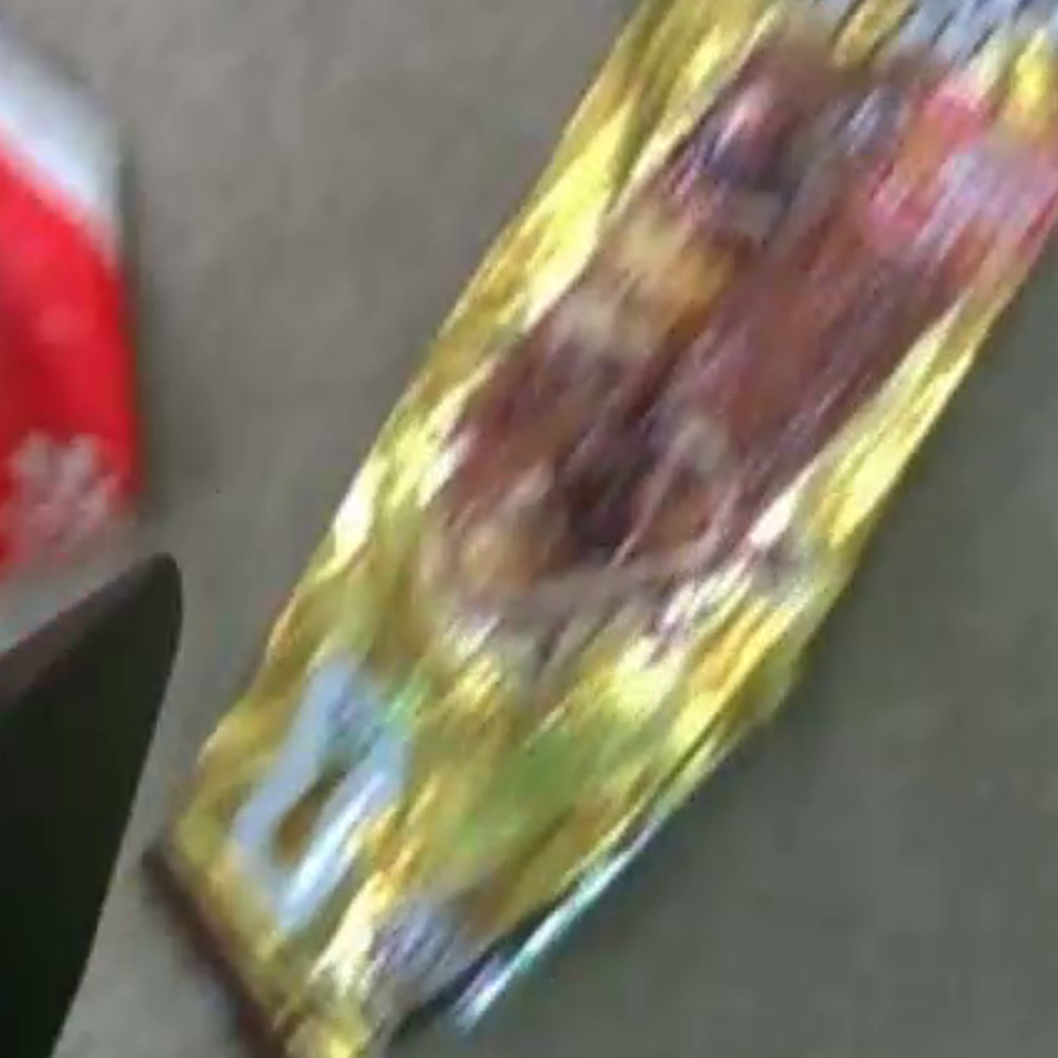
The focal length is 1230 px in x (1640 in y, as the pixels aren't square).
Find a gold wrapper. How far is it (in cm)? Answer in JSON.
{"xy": [725, 362], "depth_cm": 18.4}
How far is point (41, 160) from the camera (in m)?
0.228
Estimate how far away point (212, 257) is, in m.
0.226
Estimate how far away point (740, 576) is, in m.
0.178
